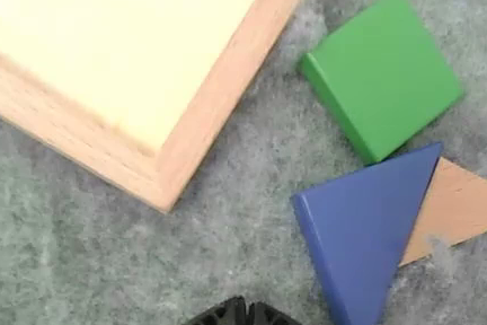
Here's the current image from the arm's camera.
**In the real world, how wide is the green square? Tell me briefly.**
The green square: about 36 mm.

